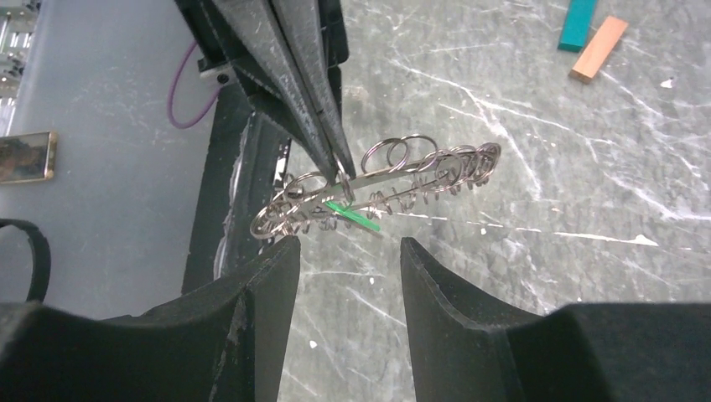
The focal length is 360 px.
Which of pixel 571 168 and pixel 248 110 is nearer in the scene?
pixel 571 168

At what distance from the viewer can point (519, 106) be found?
431 millimetres

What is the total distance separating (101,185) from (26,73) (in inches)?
10.60

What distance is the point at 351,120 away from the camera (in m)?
0.47

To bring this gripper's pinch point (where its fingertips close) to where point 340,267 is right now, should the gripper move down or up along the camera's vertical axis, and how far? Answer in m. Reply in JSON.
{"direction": "down", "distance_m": 0.066}

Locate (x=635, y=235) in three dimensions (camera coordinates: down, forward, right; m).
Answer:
(0.039, 0.386, 0.293)

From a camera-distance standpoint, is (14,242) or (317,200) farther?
(14,242)

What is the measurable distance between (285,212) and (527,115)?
0.37 m

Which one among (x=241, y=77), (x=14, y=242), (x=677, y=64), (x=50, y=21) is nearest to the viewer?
(x=241, y=77)

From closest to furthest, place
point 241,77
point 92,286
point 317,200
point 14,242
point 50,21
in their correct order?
point 317,200
point 241,77
point 92,286
point 14,242
point 50,21

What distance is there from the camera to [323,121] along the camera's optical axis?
0.467 feet

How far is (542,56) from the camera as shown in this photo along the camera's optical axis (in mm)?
434

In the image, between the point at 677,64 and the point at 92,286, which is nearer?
the point at 677,64

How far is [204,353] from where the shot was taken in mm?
61

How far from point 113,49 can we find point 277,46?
59.8cm

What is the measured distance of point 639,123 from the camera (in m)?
0.40

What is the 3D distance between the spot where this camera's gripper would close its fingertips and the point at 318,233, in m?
0.32

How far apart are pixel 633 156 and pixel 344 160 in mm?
398

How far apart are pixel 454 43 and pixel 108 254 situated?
1.839ft

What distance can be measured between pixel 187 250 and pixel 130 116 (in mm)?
233

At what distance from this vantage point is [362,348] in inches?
16.89

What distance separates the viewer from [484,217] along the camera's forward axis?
1.383 feet

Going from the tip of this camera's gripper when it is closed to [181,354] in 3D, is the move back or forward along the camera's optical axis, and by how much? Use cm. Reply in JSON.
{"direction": "back", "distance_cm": 9.6}

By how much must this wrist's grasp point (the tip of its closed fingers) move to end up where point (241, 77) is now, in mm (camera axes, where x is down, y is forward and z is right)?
(-79, 29, -54)

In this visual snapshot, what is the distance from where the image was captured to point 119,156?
1.774 feet

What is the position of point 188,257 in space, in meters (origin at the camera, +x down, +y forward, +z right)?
(0.079, 0.489, -0.235)

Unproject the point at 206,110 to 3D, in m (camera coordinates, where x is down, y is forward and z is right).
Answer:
(-0.126, 0.517, -0.222)
